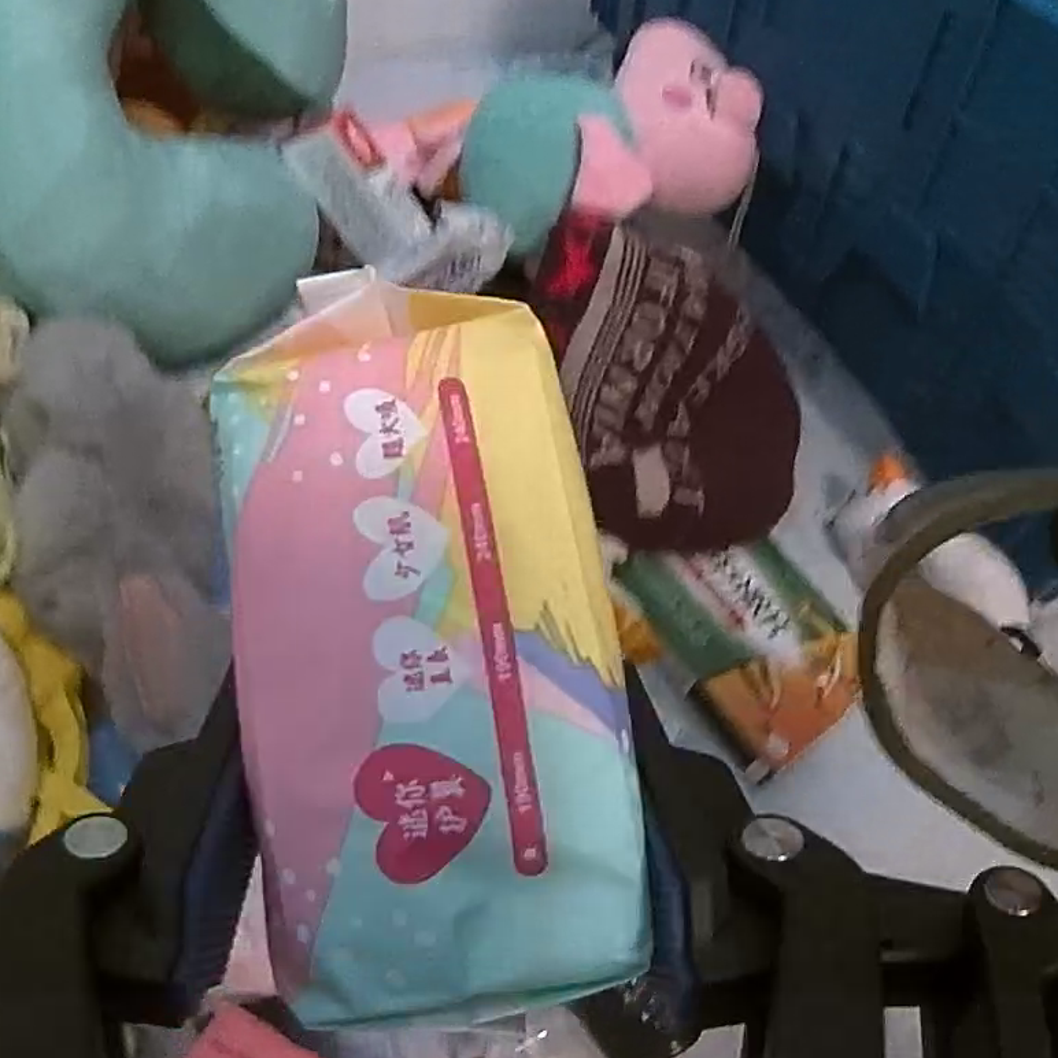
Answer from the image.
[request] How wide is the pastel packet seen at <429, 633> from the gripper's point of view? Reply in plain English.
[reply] Close to 43 millimeters.
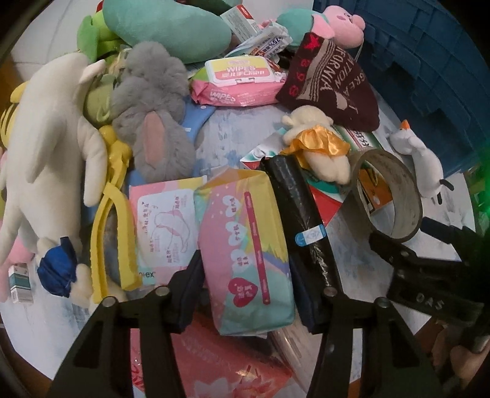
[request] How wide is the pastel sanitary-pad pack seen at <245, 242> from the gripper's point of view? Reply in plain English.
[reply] Close to 44 millimeters.
